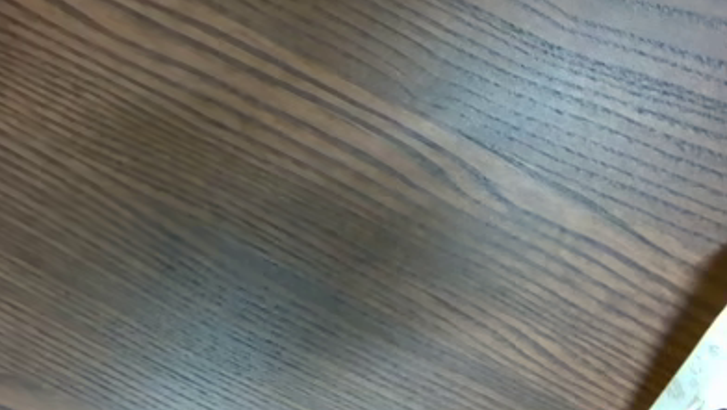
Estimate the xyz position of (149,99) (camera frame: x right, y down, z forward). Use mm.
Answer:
(-74, -36, 206)

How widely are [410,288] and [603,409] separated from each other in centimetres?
8.8

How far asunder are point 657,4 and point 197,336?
196 mm

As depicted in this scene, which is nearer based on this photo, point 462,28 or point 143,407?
point 462,28

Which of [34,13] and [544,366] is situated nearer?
[34,13]

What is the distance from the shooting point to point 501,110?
206mm

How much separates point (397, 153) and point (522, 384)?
0.100 m

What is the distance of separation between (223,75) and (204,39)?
0.042 feet

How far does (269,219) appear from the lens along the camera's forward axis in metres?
0.214

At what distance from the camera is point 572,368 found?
224 mm

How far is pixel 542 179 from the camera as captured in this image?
211 millimetres

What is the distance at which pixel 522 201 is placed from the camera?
0.212 metres

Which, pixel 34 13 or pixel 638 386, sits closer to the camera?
pixel 34 13

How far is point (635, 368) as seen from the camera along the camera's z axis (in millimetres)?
224

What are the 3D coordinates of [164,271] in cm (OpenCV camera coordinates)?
(-7.4, 2.5, 21.8)

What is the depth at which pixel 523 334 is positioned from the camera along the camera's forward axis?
22.2 centimetres

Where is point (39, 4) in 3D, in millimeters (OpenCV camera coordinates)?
(-109, -67, 200)

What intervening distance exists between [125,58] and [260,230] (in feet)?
0.244

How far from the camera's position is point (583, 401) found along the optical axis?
227mm

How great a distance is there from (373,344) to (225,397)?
2.44 inches

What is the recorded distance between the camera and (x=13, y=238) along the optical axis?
217 mm
